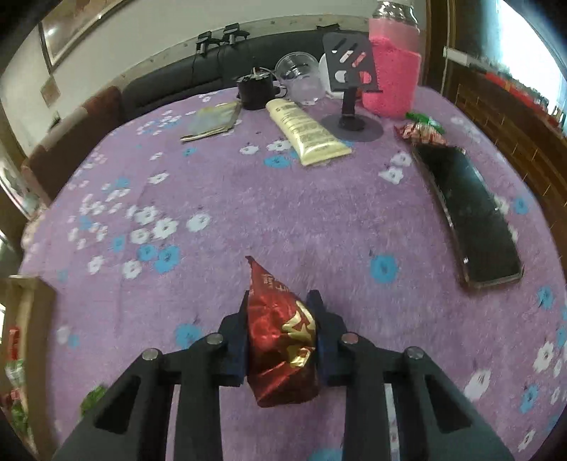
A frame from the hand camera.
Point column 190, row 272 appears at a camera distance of 150 mm.
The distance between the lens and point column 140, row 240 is 174 mm.
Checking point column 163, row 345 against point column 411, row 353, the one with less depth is point column 411, row 353.
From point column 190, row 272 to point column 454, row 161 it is 265 mm.
